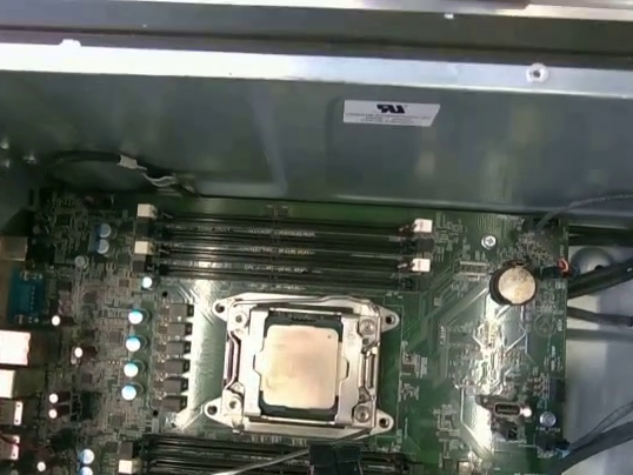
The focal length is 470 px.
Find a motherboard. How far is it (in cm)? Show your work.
Pixel: (232, 334)
Edge pixels: (46, 377), (564, 385)
Size in pixels = √((564 − 46)² + (385 − 377)²) = 518 px
Actual size ≈ 28.4 cm
Distance = focal length × actual size ÷ size in pixels = 470 × 28.4 ÷ 518 = 25.8 cm
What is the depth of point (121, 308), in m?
0.26
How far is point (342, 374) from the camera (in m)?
0.25
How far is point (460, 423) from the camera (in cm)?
25.2
